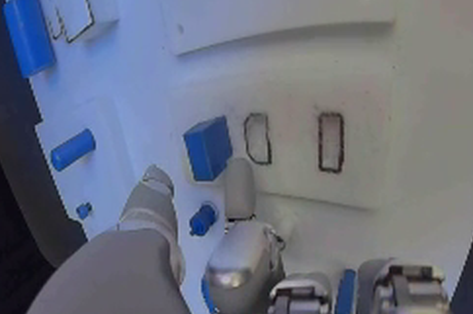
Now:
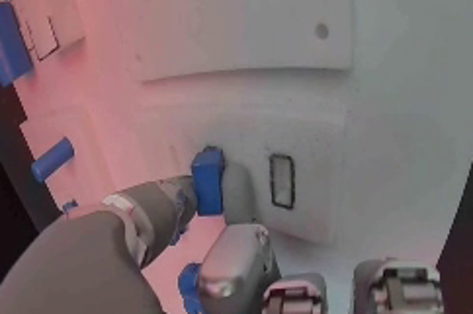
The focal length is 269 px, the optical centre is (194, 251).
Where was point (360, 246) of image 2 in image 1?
[406, 210]
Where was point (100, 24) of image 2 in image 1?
[138, 3]
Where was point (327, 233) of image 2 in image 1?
[375, 196]
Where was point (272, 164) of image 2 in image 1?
[321, 125]
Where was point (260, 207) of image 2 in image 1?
[306, 175]
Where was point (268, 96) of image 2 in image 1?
[316, 57]
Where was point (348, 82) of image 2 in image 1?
[391, 39]
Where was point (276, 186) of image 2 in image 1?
[324, 148]
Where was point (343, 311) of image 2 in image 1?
hidden
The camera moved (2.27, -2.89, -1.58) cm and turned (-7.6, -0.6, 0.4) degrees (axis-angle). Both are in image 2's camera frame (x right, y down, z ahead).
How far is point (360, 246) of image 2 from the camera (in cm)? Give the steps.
In image 1: (406, 210)
Lens distortion: too large to triangulate
Depth by eye ≈ 11.8 cm
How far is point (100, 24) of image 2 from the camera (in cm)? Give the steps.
In image 1: (138, 3)
Lens distortion: too large to triangulate
Depth by eye ≈ 13.4 cm
